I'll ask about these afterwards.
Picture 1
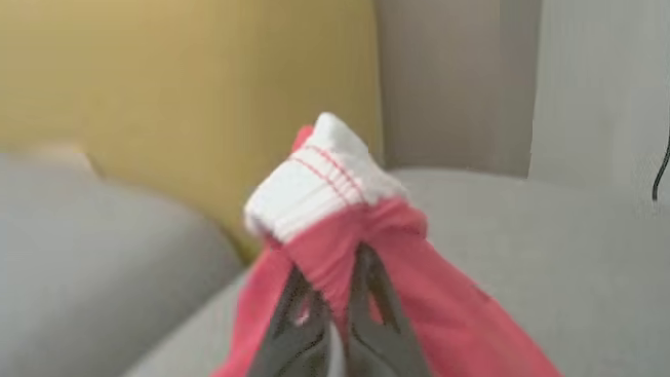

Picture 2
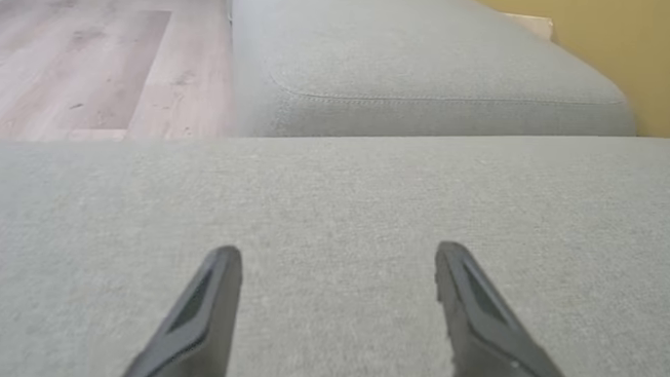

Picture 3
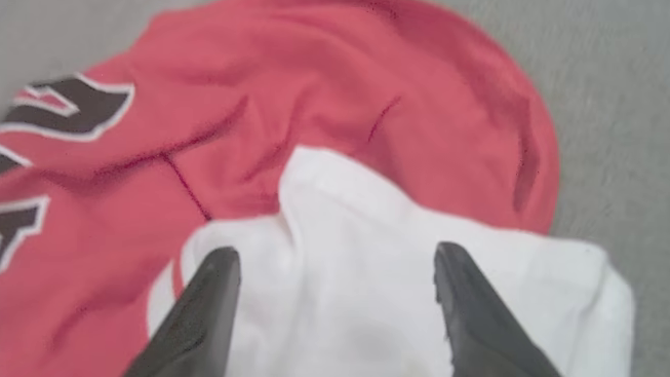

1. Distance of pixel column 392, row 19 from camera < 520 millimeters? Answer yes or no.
Yes
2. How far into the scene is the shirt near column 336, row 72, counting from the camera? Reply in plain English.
Somewhere near 195 millimeters.
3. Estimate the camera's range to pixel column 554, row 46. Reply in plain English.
216 millimeters, roughly.
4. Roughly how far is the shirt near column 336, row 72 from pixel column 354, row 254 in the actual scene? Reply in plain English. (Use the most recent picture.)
Around 84 millimeters, point to point.
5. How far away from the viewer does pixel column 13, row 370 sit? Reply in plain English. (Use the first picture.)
Approximately 453 millimeters.
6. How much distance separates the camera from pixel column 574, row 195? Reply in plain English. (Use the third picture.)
Estimated at 182 millimeters.
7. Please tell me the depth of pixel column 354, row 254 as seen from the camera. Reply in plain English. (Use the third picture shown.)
Depth: 140 millimeters.
